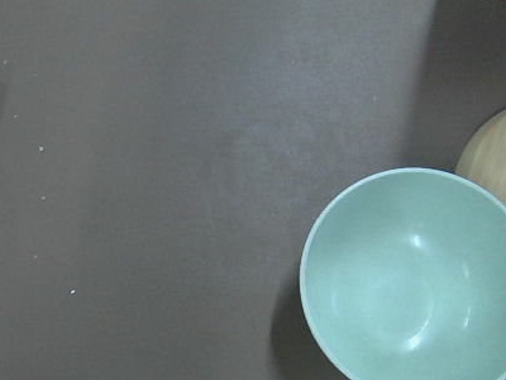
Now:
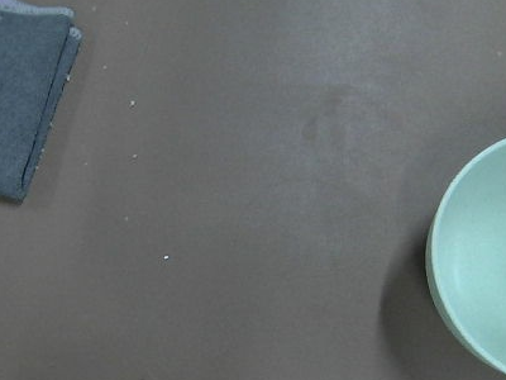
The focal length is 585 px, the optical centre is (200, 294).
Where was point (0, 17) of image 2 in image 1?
out of view
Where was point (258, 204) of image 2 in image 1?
[158, 240]
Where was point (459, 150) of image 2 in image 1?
[340, 186]
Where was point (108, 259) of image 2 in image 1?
[18, 294]
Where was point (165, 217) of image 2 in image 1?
[71, 253]
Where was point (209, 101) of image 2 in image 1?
[112, 146]
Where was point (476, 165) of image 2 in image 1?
[339, 202]
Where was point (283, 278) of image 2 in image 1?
[182, 307]
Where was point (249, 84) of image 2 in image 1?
[149, 129]
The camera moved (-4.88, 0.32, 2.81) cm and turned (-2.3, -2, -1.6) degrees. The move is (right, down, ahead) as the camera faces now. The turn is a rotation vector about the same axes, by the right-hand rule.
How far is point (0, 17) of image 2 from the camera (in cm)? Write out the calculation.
In image 1: out of view, so can't triangulate
Estimated depth ≈ 37.0 cm
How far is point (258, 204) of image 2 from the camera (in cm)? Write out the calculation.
In image 1: (158, 240)
Lens distortion: small
Without the rotation = (158, 240) rotated by (2.3, 2, 1.6) degrees = (180, 215)
Parallax in x = 180 − 258 = -78 px
Pixels from centre = 180 − 200 = -20 px
Depth = (focal length × move right − pixels from centre × move ahead) ÷ parallax = (585 × (-4.88) − (-20) × 2.81) ÷ (-78) = (-2854.8 − (-56.2)) ÷ (-78) = -2798.6 ÷ (-78) = 35.9 cm
